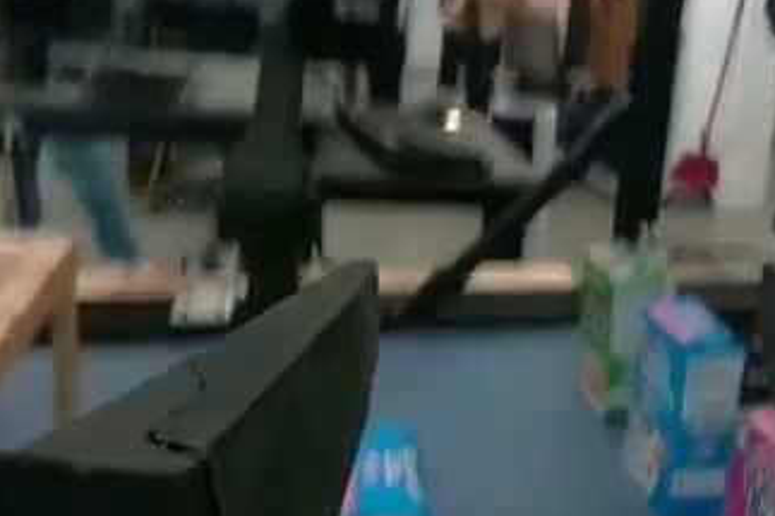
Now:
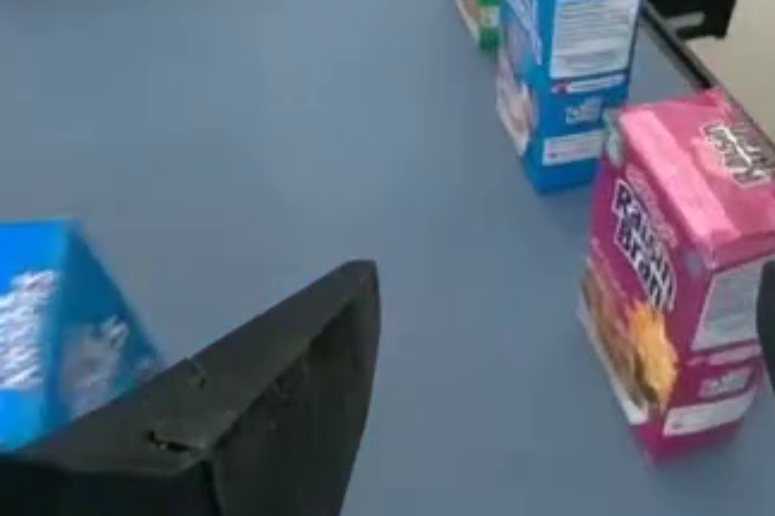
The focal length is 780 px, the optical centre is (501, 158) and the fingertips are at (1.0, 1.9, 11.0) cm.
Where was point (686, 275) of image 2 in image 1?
out of view
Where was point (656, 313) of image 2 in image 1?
out of view
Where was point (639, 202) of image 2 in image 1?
[764, 473]
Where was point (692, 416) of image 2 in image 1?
out of view
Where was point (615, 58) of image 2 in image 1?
[727, 407]
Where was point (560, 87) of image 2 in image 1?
[688, 427]
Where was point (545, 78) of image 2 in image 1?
[676, 420]
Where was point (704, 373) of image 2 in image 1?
out of view
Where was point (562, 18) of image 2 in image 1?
[692, 370]
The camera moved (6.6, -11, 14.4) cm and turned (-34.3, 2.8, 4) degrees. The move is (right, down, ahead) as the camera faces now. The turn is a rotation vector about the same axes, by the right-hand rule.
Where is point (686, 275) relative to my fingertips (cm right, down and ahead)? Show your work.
Same point in image 1: out of view, so can't triangulate
Depth ≈ 23.4 cm
Right of the camera = (x - centre x) * depth / focal length = (686 - 501) * 23.4 / 780 = 5.5 cm
Down from the camera = (y - centre y) * depth / focal length = (275 - 158) * 23.4 / 780 = 3.5 cm
From the fingertips = (right, down, depth) - fingertips = (5.5, 3.5, 23.4) - (1.0, 1.9, 11.0) = (4.5, 1.6, 12.4) cm
Is that point where the fingertips would close? no
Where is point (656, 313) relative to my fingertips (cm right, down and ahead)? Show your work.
Same point in image 1: out of view, so can't triangulate
Depth ≈ 26.2 cm
Right of the camera = (x - centre x) * depth / focal length = (656 - 501) * 26.2 / 780 = 5.2 cm
Down from the camera = (y - centre y) * depth / focal length = (313 - 158) * 26.2 / 780 = 5.2 cm
From the fingertips = (right, down, depth) - fingertips = (5.2, 5.2, 26.2) - (1.0, 1.9, 11.0) = (4.2, 3.3, 15.2) cm
Is that point where the fingertips would close? no
